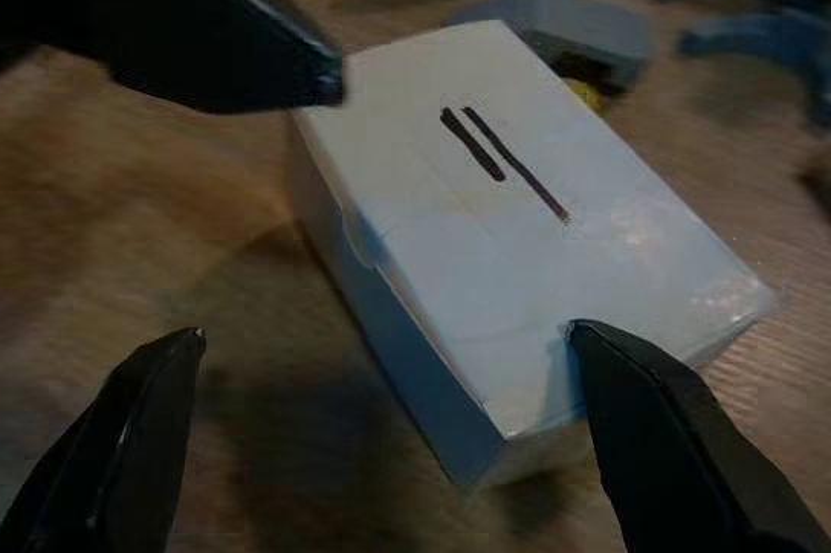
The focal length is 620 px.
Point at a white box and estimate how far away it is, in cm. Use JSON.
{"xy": [462, 272], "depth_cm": 12.5}
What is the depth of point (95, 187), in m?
0.21
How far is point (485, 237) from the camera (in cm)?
13.1
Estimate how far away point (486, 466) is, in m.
0.12
